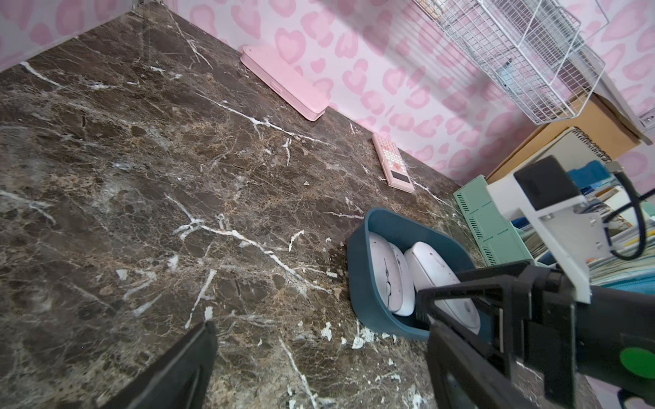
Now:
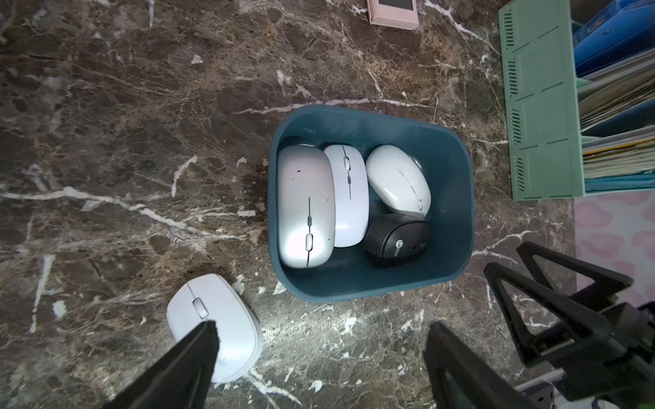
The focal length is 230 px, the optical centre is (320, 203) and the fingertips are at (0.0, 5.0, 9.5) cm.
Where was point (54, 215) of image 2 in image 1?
[223, 245]
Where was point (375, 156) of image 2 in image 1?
[415, 248]
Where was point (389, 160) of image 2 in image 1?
[426, 250]
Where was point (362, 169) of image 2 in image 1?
[403, 258]
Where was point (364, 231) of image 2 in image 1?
[414, 303]
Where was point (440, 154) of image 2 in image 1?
[453, 256]
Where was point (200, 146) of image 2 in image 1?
[306, 225]
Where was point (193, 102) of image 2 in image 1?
[303, 202]
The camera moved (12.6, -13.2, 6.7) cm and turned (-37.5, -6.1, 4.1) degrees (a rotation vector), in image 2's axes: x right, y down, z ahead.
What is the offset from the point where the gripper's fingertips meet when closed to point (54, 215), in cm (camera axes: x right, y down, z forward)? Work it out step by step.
In image 1: (223, 245)
Lens distortion: small
With the camera's turn undone = (223, 245) rotated by (37.5, 6.1, -4.1) degrees = (242, 93)
Disparity in x = 242 - 54 = 188 px
Pixels from centre = 242 - 320 = -78 px
Depth = (focal length * move right - pixels from centre * move ahead) / disparity = (230 * 12.6 - (-78) * 6.7) / 188 = (2898 - (-522.6)) / 188 = 3420.6 / 188 = 18.2 cm
Right of the camera = (x - centre x) * depth / focal length = (54 - 320) * 18.2 / 230 = -21.0 cm
Down from the camera = (y - centre y) * depth / focal length = (215 - 203) * 18.2 / 230 = 0.9 cm
Offset = (right, down, depth) - fingertips = (-21.0, 0.9, 18.2) - (0.0, 5.0, 9.5) = (-21.0, -4.1, 8.7) cm
Between the fingers? no
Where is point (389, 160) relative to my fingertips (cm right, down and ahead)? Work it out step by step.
In image 1: (426, 250)
Lens distortion: small, but non-square pixels can throw off triangulation
Estimated depth ≈ 27.7 cm
Right of the camera ≈ 8.4 cm
Down from the camera ≈ -5.0 cm
Offset = (right, down, depth) - fingertips = (8.4, -5.0, 27.7) - (0.0, 5.0, 9.5) = (8.4, -10.0, 18.2) cm
Between the fingers? no
